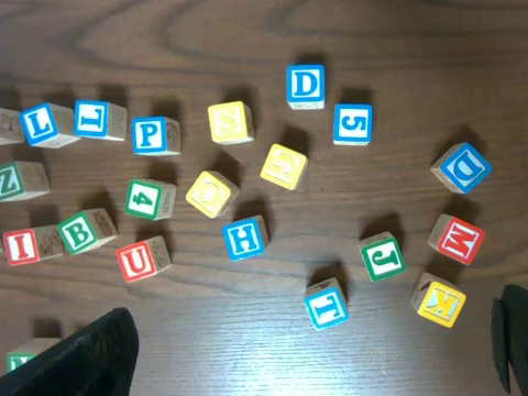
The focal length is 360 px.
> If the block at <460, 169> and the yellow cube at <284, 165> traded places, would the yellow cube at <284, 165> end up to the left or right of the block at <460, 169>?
Right
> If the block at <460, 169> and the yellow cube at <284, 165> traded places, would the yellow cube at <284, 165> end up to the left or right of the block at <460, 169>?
Right
